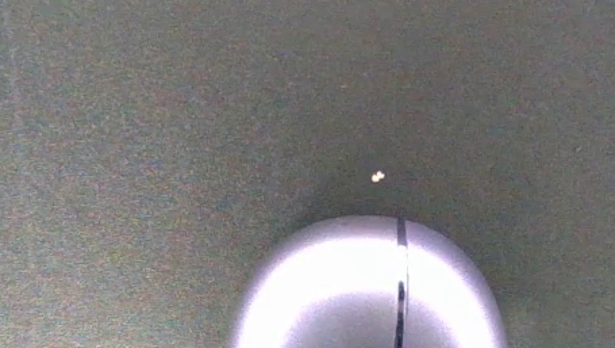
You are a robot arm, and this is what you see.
Is the camera more than 0.09 meters away from point column 218, row 247?
Answer: Yes
what is distance of point column 392, row 30 to the camera
Measure in m.
Answer: 0.115
Roughly how far is point column 392, row 30 from point column 175, row 310 in the actual scene? Measure in m.
Answer: 0.071
Distance between point column 218, row 247 and point column 514, row 92 please
Measure in m.
Answer: 0.067
Quick one: depth of point column 175, row 310? Measure in m.
Answer: 0.122
distance point column 545, row 240 and point column 23, row 306
Measure in m.
Answer: 0.106
Give me the range from the camera to point column 545, row 240. Measure in m.
Answer: 0.117
